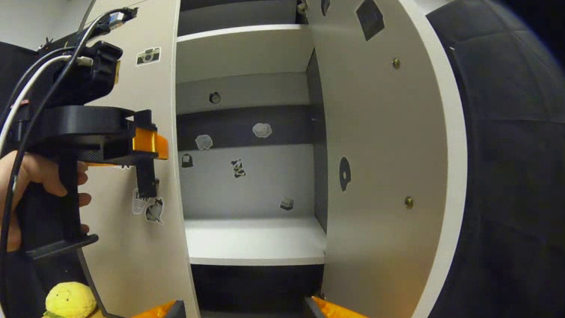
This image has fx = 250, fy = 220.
Q: distance from camera to the white shelf seen at (254, 239) in centimeters? Leave out the unit.
A: 44.4
Q: Which is farther out, pixel (129, 270) or pixel (247, 95)?
A: pixel (247, 95)
Q: how far apart pixel (353, 274) and the white shelf seen at (254, 239)
Answer in centimeters. Leave out the unit.
A: 26.1
Q: Quick check: how far is the yellow plush toy seen at (69, 302) from pixel (426, 233) in centimeters? Leave out the unit.
A: 84.4
Q: Which object lies further away from the lens, pixel (426, 233) or the yellow plush toy seen at (69, 302)?
A: yellow plush toy seen at (69, 302)
Q: So how far is pixel (348, 174) from pixel (247, 95) in centimeters? Leave out the unit.
A: 45.7
Q: Pixel (353, 274) and pixel (307, 190): which is further from the camera?
A: pixel (307, 190)
